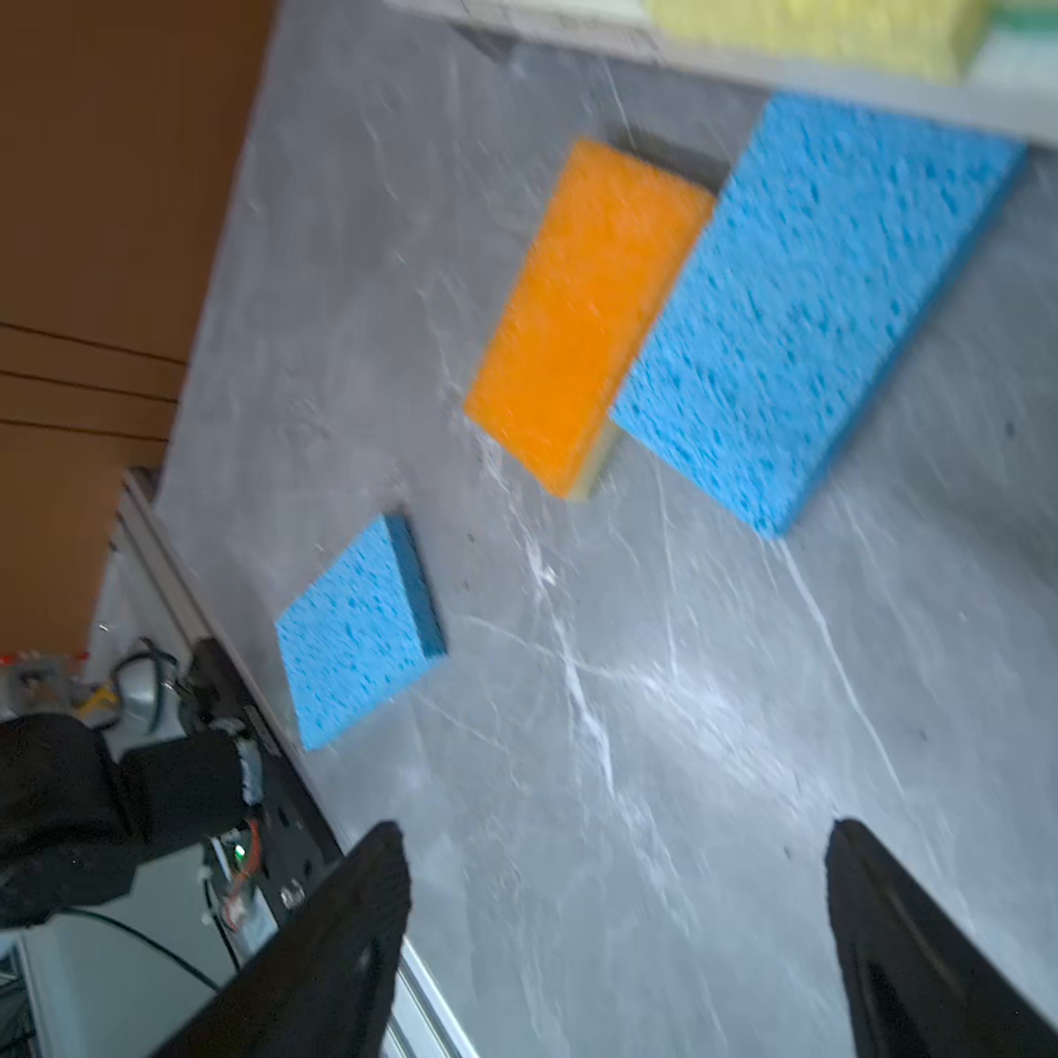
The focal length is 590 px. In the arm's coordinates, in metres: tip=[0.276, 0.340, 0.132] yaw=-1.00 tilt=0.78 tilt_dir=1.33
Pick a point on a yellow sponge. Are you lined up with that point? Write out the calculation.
Yellow sponge: pixel (920, 38)
Where the gripper would land if lowered vertically: (816, 699)
Error right in the image ≈ 0.045 m
Error up in the image ≈ 0.134 m
Image right, in the arm's axes = (cos(yaw), sin(yaw)) = (cos(-1.00), sin(-1.00)) = (0.540, -0.841)
Image up, in the arm's axes = (-sin(yaw), cos(yaw)) = (0.841, 0.540)
Move = error right * image right + error up * image up = 0.045 * (0.540, -0.841) + 0.134 * (0.841, 0.540) = (0.137, 0.035) m
Target = tip + move = (0.276, 0.340) + (0.137, 0.035) = (0.413, 0.375) m
Distance to move = sqrt(0.137^2 + 0.035^2) = 0.141 m
Lined up (within 0.02 m)? 0.141 >= 0.02, so no
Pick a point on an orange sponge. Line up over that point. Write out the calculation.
Orange sponge: pixel (627, 214)
Where the gripper would land if lowered vertically: (816, 699)
Error right in the image ≈ -0.056 m
Error up in the image ≈ 0.159 m
Image right, in the arm's axes = (cos(yaw), sin(yaw)) = (cos(-1.00), sin(-1.00)) = (0.540, -0.841)
Image up, in the arm's axes = (-sin(yaw), cos(yaw)) = (0.841, 0.540)
Move = error right * image right + error up * image up = -0.056 * (0.540, -0.841) + 0.159 * (0.841, 0.540) = (0.103, 0.133) m
Target = tip + move = (0.276, 0.340) + (0.103, 0.133) = (0.379, 0.473) m
Distance to move = sqrt(0.103^2 + 0.133^2) = 0.168 m
Lined up before the move (within 0.02 m)? 0.168 >= 0.02, so no
